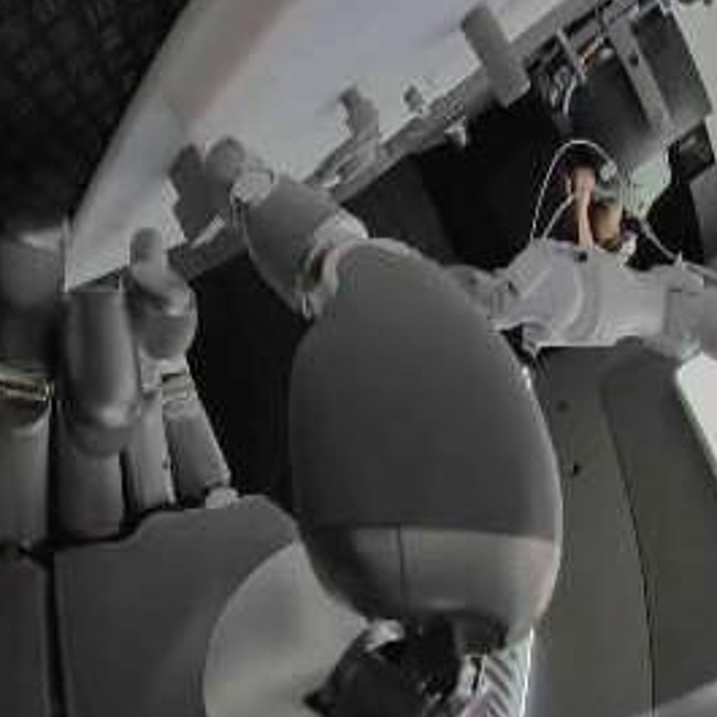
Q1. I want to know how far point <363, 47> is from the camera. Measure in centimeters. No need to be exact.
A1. 10 cm

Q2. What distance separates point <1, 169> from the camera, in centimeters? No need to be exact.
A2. 5 cm

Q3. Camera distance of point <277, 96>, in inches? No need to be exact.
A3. 4 in

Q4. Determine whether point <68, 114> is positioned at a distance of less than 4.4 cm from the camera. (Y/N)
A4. N

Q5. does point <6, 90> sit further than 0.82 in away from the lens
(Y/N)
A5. Y

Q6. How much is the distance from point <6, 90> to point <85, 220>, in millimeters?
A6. 62 mm

